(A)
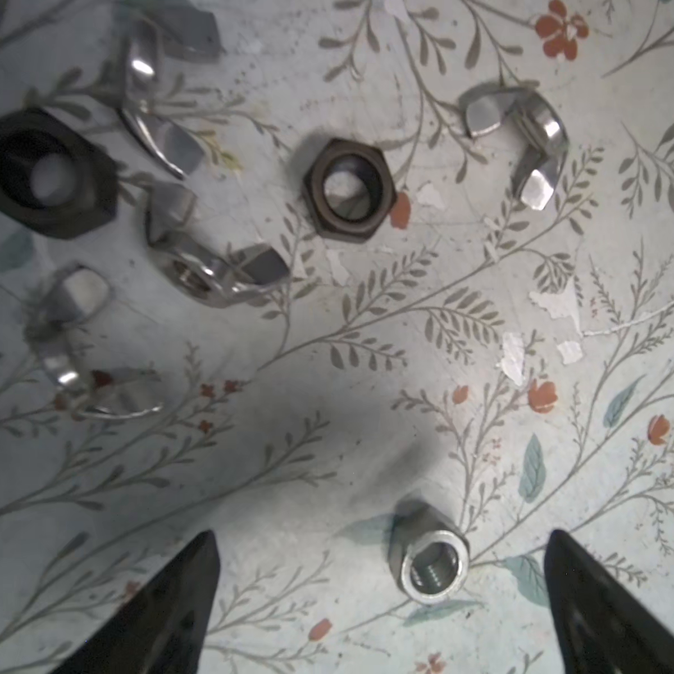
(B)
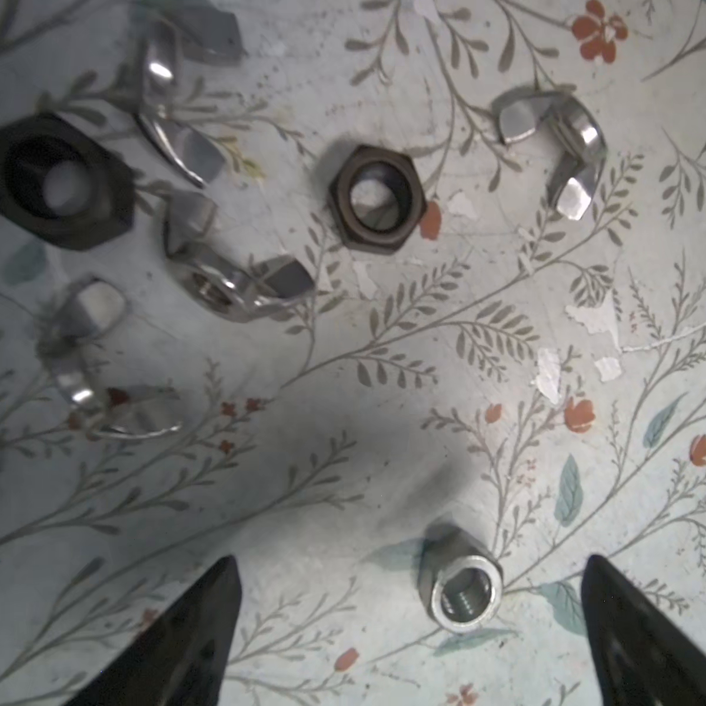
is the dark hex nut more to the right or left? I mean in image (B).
left
